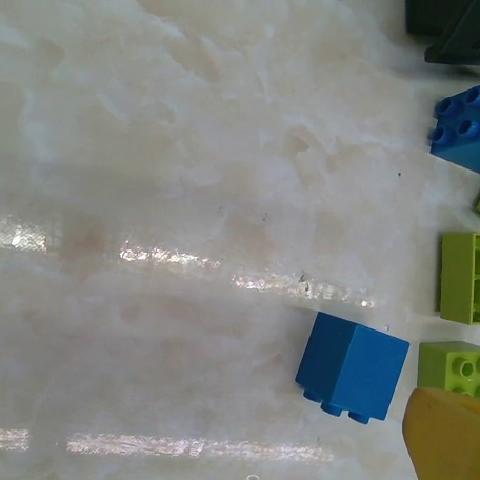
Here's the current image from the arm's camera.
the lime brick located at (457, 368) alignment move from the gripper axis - right by 5 inches, down by 3 inches
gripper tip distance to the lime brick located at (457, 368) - 7 inches
